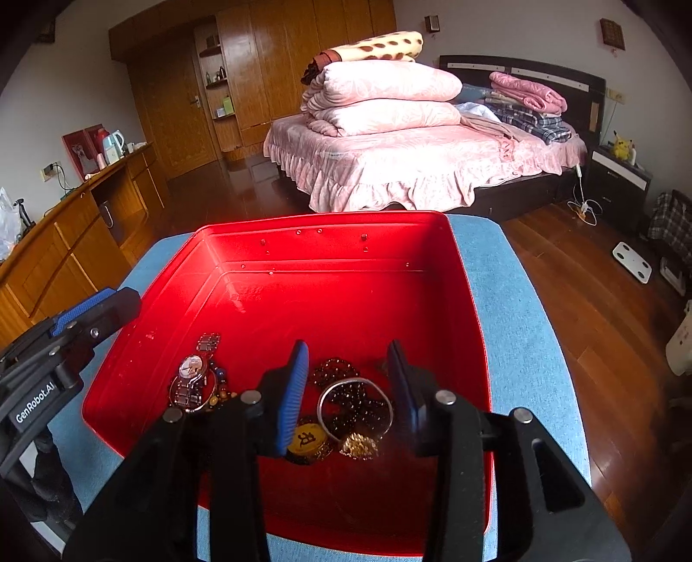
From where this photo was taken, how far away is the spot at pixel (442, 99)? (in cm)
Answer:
94.1 cm from the camera.
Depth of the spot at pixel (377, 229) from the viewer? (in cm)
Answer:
Somewhere near 23.0 cm.
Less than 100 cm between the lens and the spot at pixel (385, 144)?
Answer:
yes
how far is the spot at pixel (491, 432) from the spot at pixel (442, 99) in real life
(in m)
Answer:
About 1.307 m.
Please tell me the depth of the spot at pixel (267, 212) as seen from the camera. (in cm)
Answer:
Estimated at 167.5 cm.
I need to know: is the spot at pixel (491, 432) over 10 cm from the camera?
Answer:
no
